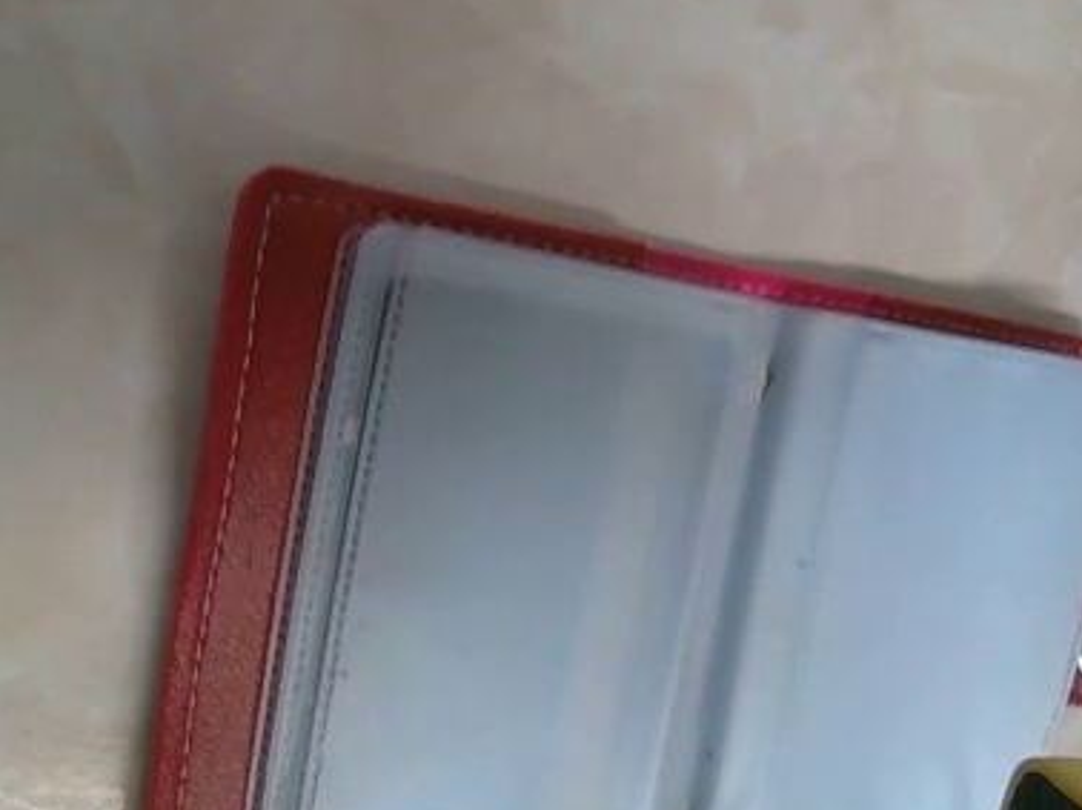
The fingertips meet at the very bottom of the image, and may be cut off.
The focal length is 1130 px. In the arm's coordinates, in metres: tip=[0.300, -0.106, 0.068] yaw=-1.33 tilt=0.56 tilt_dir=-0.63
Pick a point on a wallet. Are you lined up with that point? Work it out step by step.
Wallet: at (642, 588)
Where the gripper would land: (270, 640)
Offset right in the picture ≈ 0.053 m
Offset up in the picture ≈ 0.001 m
Picture right, in the arm's axes = (cos(yaw), sin(yaw)) = (cos(-1.33), sin(-1.33)) = (0.238, -0.971)
Picture up, in the arm's axes = (-sin(yaw), cos(yaw)) = (0.971, 0.238)
Move = offset right * picture right + offset up * picture up = 0.053 * (0.238, -0.971) + 0.001 * (0.971, 0.238) = (0.014, -0.051) m
Goal = tip + move = (0.300, -0.106) + (0.014, -0.051) = (0.314, -0.157) m
Length of the move = sqrt(0.014^2 + (-0.051)^2) = 0.053 m
Lined up (within 0.02 m)? 0.053 >= 0.02, so no
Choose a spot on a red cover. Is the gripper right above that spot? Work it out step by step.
Red cover: at (293, 216)
Where the gripper would land: (270, 640)
Offset right in the picture ≈ 0.002 m
Offset up in the picture ≈ 0.051 m
Picture right, in the arm's axes = (cos(yaw), sin(yaw)) = (cos(-1.33), sin(-1.33)) = (0.238, -0.971)
Picture up, in the arm's axes = (-sin(yaw), cos(yaw)) = (0.971, 0.238)
Move = offset right * picture right + offset up * picture up = 0.002 * (0.238, -0.971) + 0.051 * (0.971, 0.238) = (0.050, 0.010) m
Goal = tip + move = (0.300, -0.106) + (0.050, 0.010) = (0.350, -0.096) m
Length of the move = sqrt(0.050^2 + 0.010^2) = 0.051 m
Lined up (within 0.02 m)? 0.051 >= 0.02, so no
